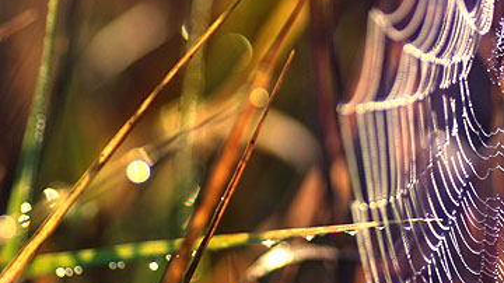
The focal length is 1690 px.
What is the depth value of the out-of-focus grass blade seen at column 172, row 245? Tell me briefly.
Somewhere near 390 mm.
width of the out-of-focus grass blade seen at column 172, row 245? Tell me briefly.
Looks like 3 mm.
